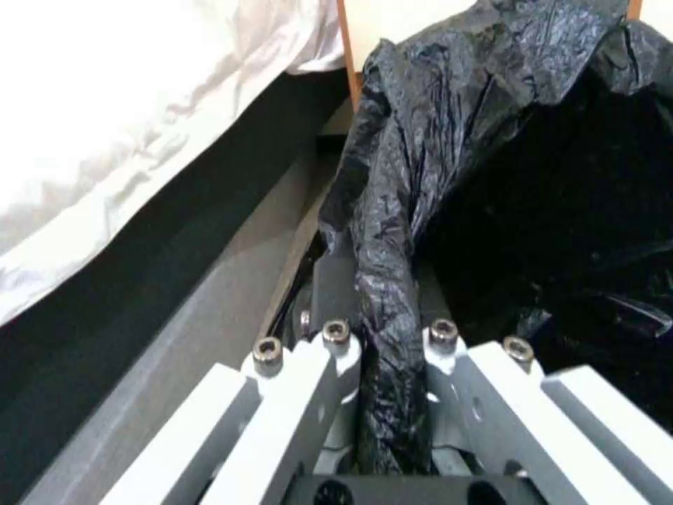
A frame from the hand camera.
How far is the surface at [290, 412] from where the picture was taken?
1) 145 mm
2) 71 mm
2
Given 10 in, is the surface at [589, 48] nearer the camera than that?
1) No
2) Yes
2
